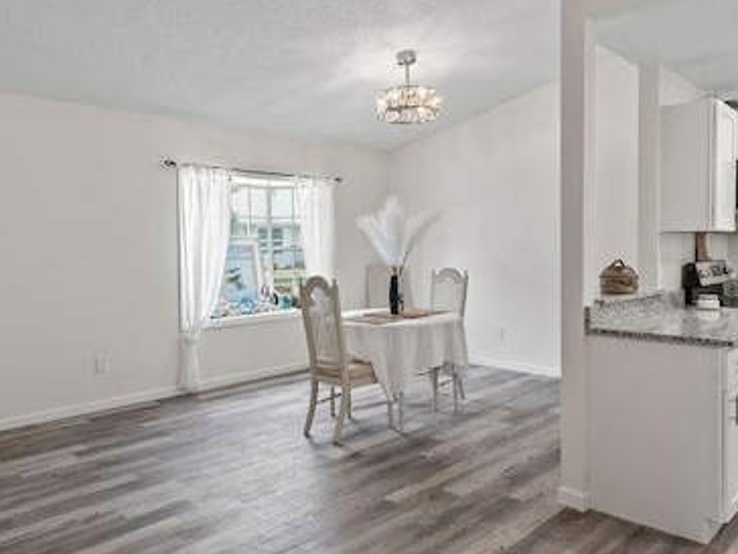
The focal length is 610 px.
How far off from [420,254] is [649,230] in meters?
3.25

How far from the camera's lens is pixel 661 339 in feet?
8.83

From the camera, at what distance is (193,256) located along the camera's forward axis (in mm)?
5285

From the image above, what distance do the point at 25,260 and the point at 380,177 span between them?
12.0 feet

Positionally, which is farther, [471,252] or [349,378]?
[471,252]

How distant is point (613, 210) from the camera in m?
5.10

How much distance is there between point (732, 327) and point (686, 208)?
104 centimetres

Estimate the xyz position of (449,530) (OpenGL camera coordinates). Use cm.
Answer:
(36, -111, -280)

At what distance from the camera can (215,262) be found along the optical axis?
539 cm

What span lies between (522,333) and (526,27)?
9.46 feet

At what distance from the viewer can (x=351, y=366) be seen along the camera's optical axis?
13.8 feet

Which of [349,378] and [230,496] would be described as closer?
[230,496]

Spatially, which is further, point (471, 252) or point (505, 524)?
point (471, 252)

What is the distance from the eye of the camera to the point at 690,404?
262 cm

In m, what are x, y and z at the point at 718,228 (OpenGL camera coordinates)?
(2.13, 0.30, -3.64)

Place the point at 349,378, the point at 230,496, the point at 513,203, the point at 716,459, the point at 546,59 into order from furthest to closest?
the point at 513,203 > the point at 546,59 > the point at 349,378 > the point at 230,496 > the point at 716,459

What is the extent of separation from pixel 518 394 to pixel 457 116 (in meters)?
2.79

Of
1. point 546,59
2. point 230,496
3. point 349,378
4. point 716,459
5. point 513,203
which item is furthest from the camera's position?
point 513,203

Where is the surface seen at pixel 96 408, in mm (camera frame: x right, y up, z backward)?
(-2083, -992, -4852)

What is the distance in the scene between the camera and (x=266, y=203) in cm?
600

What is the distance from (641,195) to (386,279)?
324 cm

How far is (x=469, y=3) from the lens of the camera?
3850mm

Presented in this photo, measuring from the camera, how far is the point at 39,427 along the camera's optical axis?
14.7 ft
